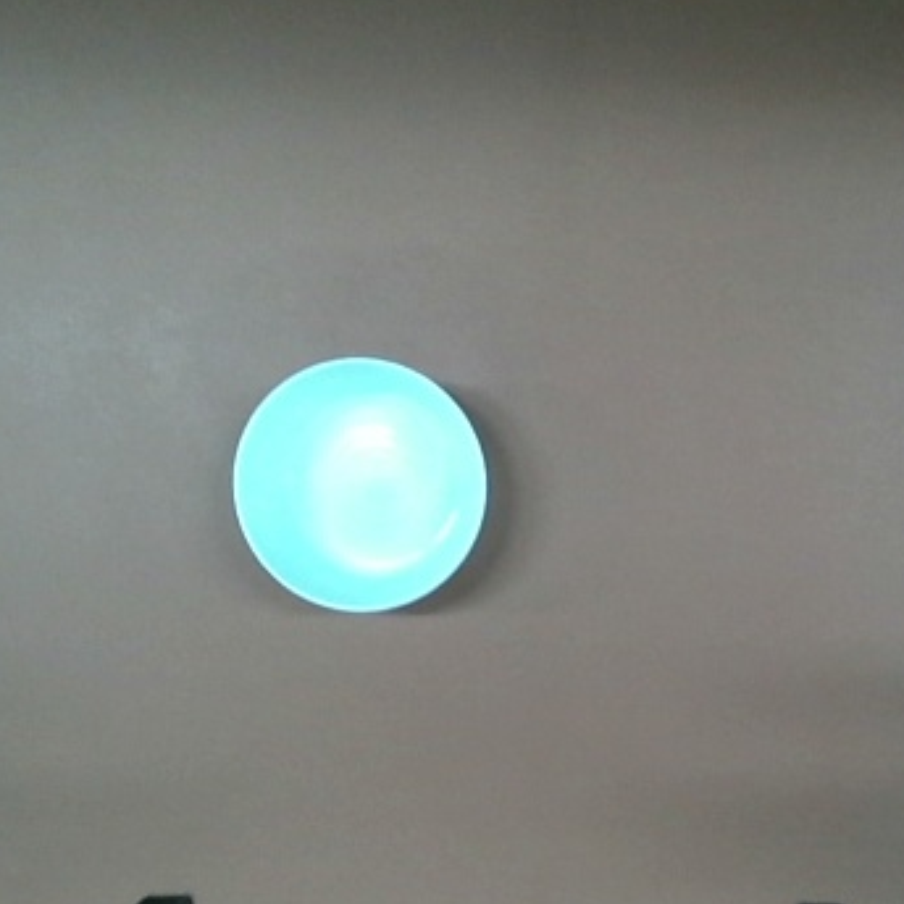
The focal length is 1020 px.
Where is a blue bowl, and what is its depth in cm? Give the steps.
Position in the image: (358, 466)
Endpoints: (361, 358), (361, 610)
Span in pixels = 610 − 358 = 252 px
Actual span ≈ 12.3 cm
Distance = focal length × actual span ÷ span in pixels = 1020 × 12.3 ÷ 252 = 49.8 cm
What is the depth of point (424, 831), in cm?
53.0
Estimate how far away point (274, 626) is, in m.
0.526
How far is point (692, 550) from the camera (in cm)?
52.2
